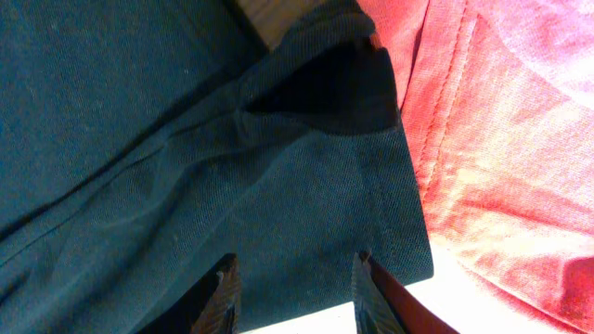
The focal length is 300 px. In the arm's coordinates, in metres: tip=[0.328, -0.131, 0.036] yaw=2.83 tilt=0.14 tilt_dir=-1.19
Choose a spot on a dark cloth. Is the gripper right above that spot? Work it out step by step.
Dark cloth: at (266, 177)
Spot straight below the gripper: (303, 211)
Error right in the picture ≈ -0.016 m
Error up in the picture ≈ 0.017 m
Picture right, in the arm's axes = (cos(yaw), sin(yaw)) = (cos(2.83), sin(2.83)) = (-0.952, 0.307)
Picture up, in the arm's axes = (-sin(yaw), cos(yaw)) = (-0.307, -0.952)
Move = error right × picture right + error up × picture up = -0.016 × (-0.952, 0.307) + 0.017 × (-0.307, -0.952) = (0.010, -0.021) m
New position = tip + move = (0.328, -0.131) + (0.010, -0.021) = (0.338, -0.152) m
Length of the move = √(0.010² + (-0.021)²) = 0.023 m
Lined up (within 0.02 m)? 0.023 ≥ 0.02, so no
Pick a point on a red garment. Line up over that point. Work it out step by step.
Red garment: at (494, 56)
Spot straight below the gripper: (303, 211)
Error right in the picture ≈ 0.067 m
Error up in the picture ≈ 0.067 m
Picture right, in the arm's axes = (cos(yaw), sin(yaw)) = (cos(2.83), sin(2.83)) = (-0.952, 0.307)
Picture up, in the arm's axes = (-sin(yaw), cos(yaw)) = (-0.307, -0.952)
Move = error right × picture right + error up × picture up = 0.067 × (-0.952, 0.307) + 0.067 × (-0.307, -0.952) = (-0.084, -0.043) m
New position = tip + move = (0.328, -0.131) + (-0.084, -0.043) = (0.244, -0.174) m
Length of the move = √((-0.084)² + (-0.043)²) = 0.094 m
Already lined up (within 0.02 m)? 0.094 ≥ 0.02, so no
